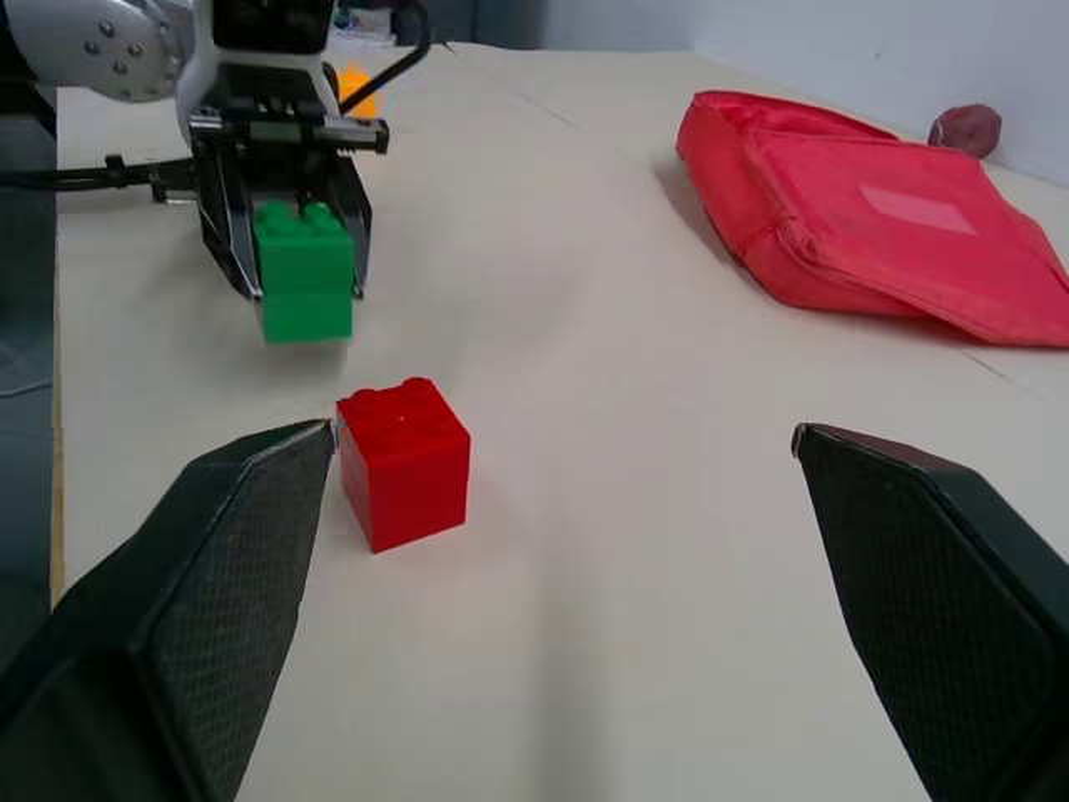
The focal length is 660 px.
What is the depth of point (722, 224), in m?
0.408
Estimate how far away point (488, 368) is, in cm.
28.1
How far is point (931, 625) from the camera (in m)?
0.068
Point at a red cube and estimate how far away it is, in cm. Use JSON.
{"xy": [403, 460], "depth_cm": 18.5}
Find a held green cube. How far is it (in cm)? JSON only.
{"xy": [304, 269], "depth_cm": 22.1}
